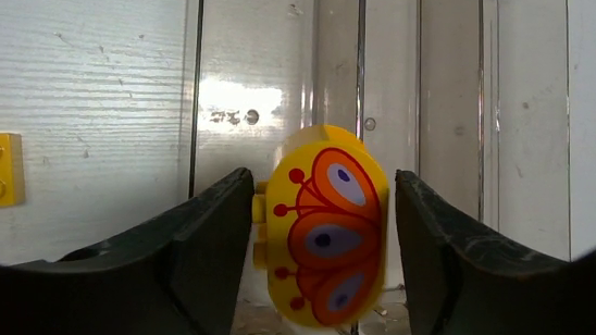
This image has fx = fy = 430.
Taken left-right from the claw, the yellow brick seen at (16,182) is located 139 millimetres to the left.
